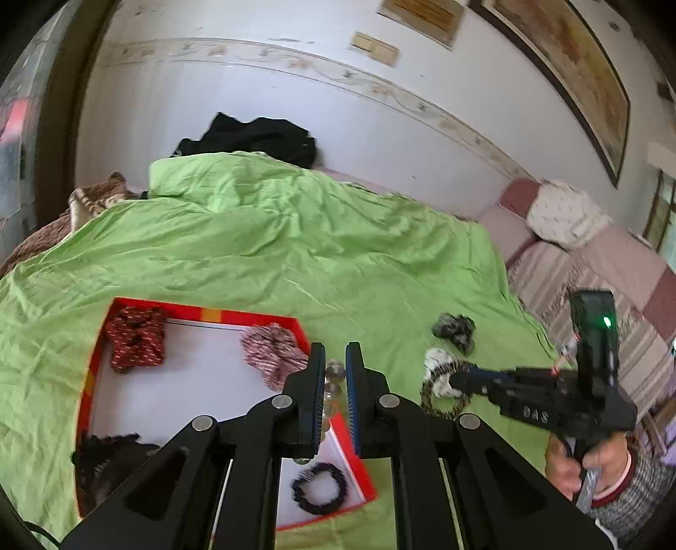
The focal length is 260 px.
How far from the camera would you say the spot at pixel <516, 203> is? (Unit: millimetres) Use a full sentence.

In this image, the depth of the spot at pixel <516, 203> is roughly 917 millimetres.

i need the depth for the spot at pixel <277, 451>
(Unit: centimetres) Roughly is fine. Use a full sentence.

Along the camera's viewing axis, the spot at pixel <277, 451> is 6 centimetres out.

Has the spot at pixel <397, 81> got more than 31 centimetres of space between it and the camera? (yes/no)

yes

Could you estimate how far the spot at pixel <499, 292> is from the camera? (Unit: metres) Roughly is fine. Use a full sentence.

The distance between the lens and the spot at pixel <499, 292> is 0.74 metres.

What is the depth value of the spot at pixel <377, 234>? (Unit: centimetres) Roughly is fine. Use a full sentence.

The spot at pixel <377, 234> is at a depth of 65 centimetres.

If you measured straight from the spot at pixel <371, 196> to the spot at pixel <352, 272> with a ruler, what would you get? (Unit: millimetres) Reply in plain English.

Straight-line distance, the spot at pixel <371, 196> to the spot at pixel <352, 272>: 229 millimetres.

